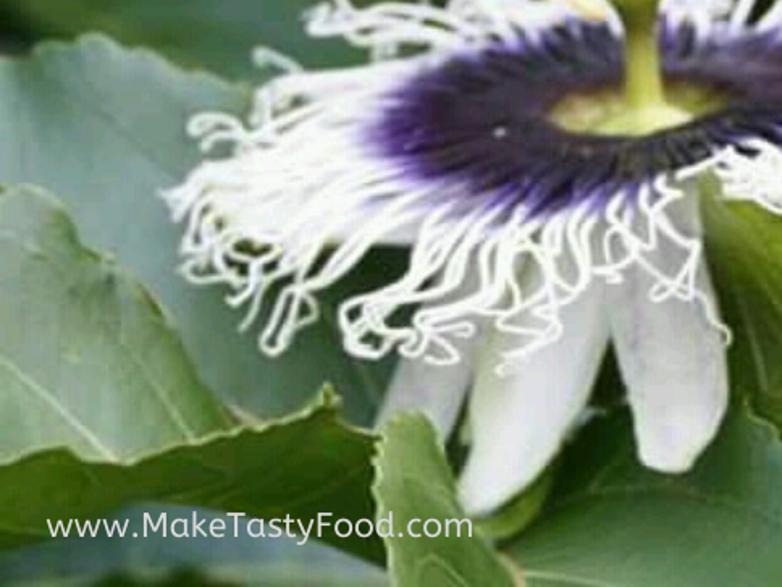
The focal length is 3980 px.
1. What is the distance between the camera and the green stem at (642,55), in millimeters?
That's 274 mm.
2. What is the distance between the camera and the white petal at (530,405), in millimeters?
That's 257 mm.
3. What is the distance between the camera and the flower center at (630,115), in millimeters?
That's 278 mm.
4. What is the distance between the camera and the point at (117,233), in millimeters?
That's 282 mm.
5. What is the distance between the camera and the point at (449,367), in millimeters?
That's 264 mm.
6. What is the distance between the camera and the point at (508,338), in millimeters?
That's 262 mm.
